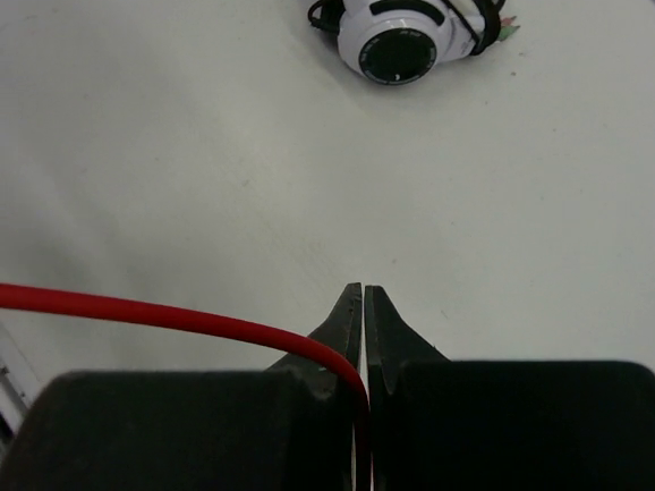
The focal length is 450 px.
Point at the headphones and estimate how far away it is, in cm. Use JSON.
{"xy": [393, 20], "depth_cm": 34.3}
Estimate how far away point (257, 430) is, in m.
0.03
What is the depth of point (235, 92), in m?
0.40
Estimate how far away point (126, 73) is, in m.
0.39
